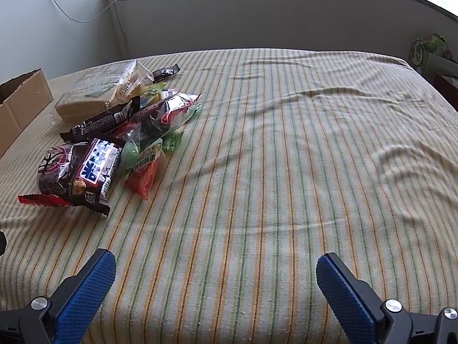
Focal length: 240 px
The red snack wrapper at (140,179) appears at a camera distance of 161 mm.
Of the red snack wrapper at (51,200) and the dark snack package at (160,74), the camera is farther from the dark snack package.
